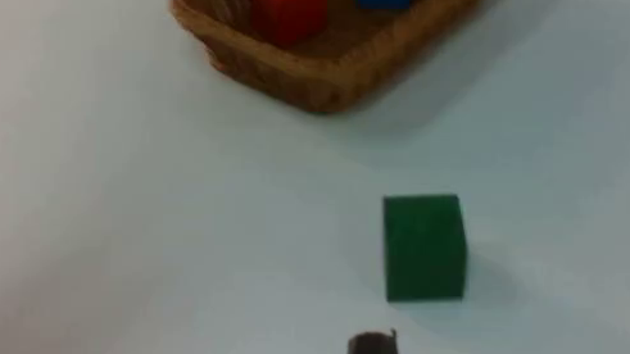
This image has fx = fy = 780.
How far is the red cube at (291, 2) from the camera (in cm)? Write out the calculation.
Physical size ≈ 6.5 cm
Edges: (252, 6), (326, 0)
Size in the image = √((326 − 252)² + (6 − 0)²) = 74 px
Distance from the camera = focal length × physical size ÷ size in the image = 780 × 6.5 ÷ 74 = 68.5 cm
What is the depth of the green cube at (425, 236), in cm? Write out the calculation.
Physical size ≈ 6.5 cm
Edges: (424, 195), (427, 299)
Size in the image = √((427 − 424)² + (299 − 195)²) = 104 px
Distance from the camera = focal length × physical size ÷ size in the image = 780 × 6.5 ÷ 104 = 48.8 cm
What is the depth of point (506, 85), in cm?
65.6
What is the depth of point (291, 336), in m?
0.48
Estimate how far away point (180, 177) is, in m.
0.59
